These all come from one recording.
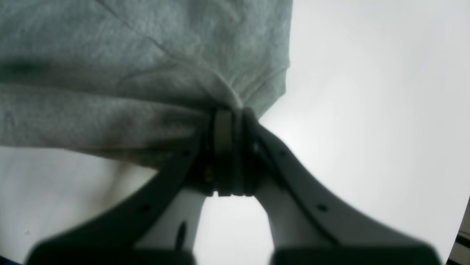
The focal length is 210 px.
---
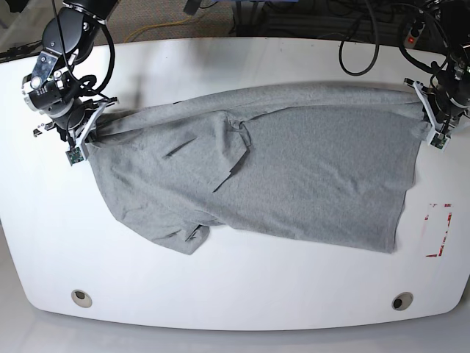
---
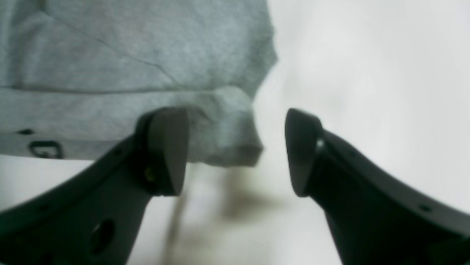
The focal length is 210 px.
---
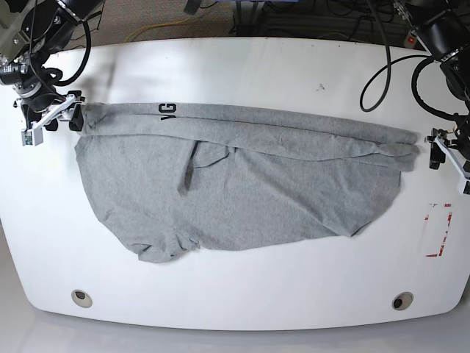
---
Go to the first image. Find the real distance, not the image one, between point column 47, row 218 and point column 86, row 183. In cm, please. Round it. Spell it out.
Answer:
five centimetres
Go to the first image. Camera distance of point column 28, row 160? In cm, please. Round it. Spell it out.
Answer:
seventeen centimetres
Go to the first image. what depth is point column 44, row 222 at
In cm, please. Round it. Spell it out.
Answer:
eighteen centimetres
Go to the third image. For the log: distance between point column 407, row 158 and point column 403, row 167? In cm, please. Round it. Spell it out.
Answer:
one centimetre
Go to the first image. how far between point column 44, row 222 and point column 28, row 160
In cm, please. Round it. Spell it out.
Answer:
six centimetres
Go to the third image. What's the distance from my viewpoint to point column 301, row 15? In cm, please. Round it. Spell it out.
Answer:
twenty-one centimetres
